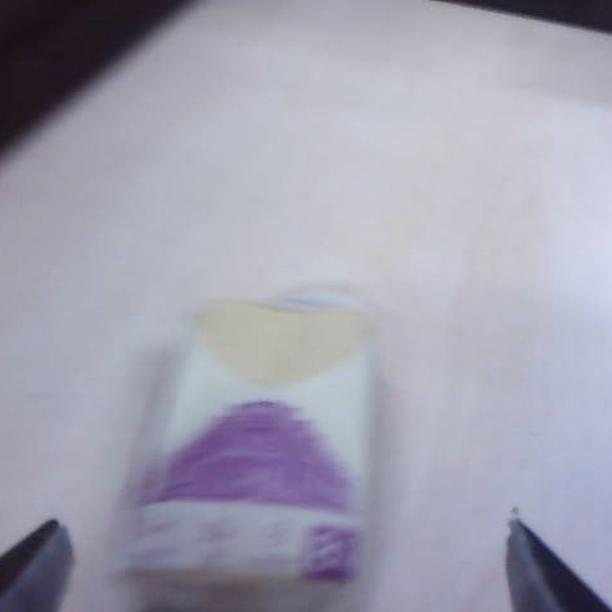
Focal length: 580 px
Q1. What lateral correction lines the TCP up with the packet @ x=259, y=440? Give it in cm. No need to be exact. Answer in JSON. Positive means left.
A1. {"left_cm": 1}

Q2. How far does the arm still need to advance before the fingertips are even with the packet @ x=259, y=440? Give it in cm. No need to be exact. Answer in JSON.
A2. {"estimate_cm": 4}

